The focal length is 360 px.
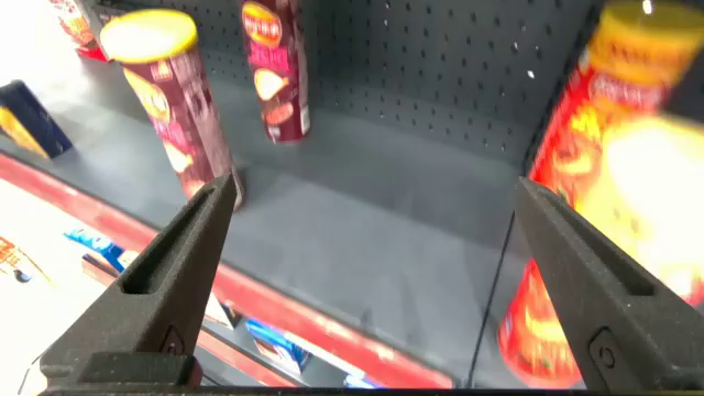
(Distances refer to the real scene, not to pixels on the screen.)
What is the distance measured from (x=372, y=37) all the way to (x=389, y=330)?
34.1 cm

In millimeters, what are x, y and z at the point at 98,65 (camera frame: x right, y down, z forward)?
(-475, -253, 672)

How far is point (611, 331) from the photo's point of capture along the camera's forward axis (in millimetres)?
75

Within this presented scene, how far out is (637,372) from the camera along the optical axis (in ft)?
0.222

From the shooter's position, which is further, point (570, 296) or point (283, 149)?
point (283, 149)

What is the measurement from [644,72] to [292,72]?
0.325m

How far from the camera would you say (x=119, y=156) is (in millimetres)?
507

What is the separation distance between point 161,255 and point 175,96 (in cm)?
22.2

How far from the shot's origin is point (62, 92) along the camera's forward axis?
2.015 ft

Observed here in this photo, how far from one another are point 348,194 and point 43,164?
431 mm

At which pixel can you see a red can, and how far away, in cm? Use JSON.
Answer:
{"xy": [534, 325], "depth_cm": 25.7}

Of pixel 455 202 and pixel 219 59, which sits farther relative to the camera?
pixel 219 59

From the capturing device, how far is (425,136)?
511 mm

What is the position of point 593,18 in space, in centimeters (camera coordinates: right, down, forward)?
(22.9, -17.0, 33.3)

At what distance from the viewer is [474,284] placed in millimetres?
371

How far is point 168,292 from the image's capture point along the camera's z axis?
0.250 feet

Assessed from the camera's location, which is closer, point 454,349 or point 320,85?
point 454,349

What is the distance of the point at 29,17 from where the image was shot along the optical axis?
29.20 inches
